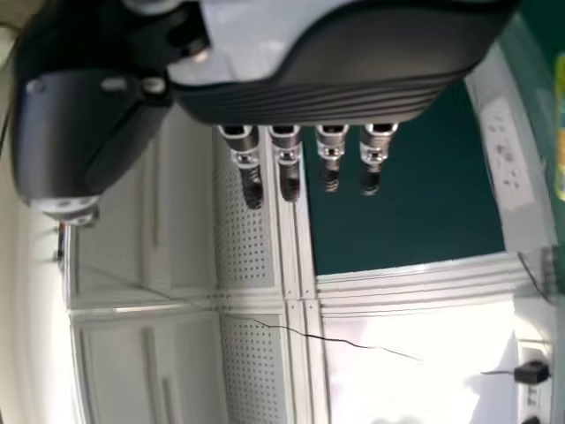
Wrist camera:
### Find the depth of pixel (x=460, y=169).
The camera is 70.6 cm from pixel (x=460, y=169).

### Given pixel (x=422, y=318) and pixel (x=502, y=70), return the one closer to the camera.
Looks like pixel (x=502, y=70).

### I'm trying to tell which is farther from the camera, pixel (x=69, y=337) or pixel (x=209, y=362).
Pixel (x=209, y=362) is further.

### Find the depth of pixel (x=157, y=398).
Its depth is about 78.1 cm.

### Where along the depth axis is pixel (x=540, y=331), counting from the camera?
About 51.6 cm.

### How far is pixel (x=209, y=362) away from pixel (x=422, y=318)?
Looks like 66.9 cm.

